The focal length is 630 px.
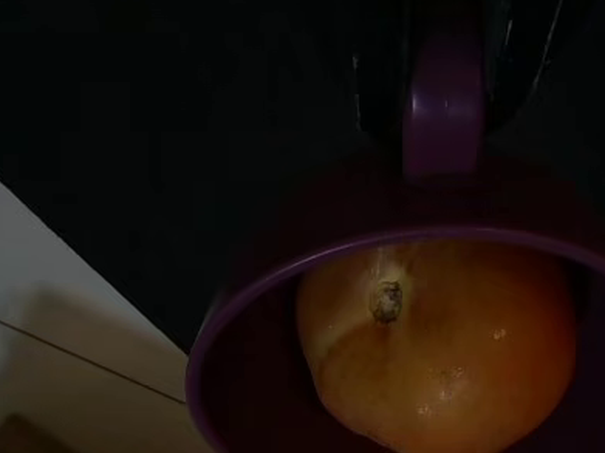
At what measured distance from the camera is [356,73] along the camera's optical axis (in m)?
0.07

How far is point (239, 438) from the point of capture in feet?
0.41

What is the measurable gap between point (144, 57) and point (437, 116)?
40.5cm

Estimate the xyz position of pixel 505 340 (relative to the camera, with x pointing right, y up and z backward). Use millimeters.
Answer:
(35, -20, -108)

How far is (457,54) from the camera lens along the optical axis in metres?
0.07

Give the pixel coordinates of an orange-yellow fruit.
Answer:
[434,344]

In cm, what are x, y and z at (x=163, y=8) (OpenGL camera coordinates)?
(-9.0, 14.4, -42.2)

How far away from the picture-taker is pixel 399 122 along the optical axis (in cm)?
7.7

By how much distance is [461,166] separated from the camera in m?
0.08

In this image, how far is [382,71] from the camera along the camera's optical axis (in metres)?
0.07

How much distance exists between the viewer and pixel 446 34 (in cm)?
7.2

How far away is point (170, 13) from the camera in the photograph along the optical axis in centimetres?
42.3
